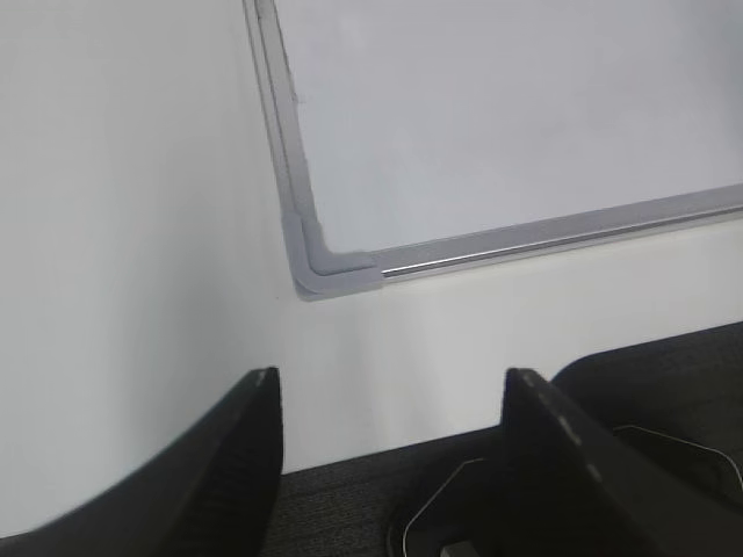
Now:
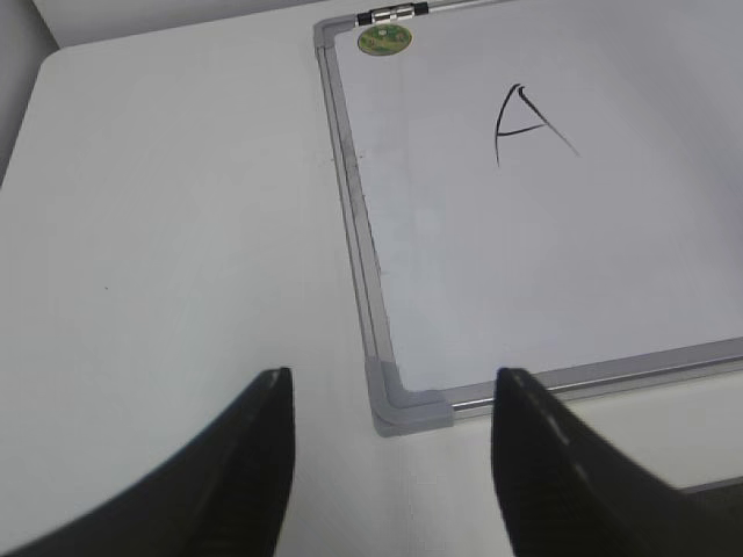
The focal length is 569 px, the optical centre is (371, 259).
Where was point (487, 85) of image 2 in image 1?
out of view
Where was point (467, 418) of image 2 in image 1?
[398, 282]
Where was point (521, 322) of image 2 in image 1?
[466, 170]
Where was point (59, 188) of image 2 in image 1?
out of view
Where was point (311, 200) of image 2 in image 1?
out of view
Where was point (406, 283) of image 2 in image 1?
[330, 117]
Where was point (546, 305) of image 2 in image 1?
[495, 149]
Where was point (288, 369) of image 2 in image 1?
[186, 226]
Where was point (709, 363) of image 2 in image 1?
[663, 220]
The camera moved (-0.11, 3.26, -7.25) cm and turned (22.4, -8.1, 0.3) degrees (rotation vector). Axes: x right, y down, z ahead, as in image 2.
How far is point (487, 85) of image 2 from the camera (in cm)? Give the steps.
Same point in image 1: out of view, so can't triangulate
Depth by eye ≈ 52.8 cm
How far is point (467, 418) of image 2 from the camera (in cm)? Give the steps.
Same point in image 1: (398, 282)
Lens distortion: small
Without the rotation = (398, 282) rotated by (-22.4, 8.1, -0.3) degrees = (489, 524)
Disparity in y = 524 − 418 = 106 px
Pixels from centre = 524 − 259 = 265 px
Depth = (focal length × move down − pixels from centre × move ahead) ÷ disparity = (569 × 3.26 − 265 × (-7.25)) ÷ 106 = (1854.94 − (-1921.25)) ÷ 106 = 3776.19 ÷ 106 = 35.6 cm
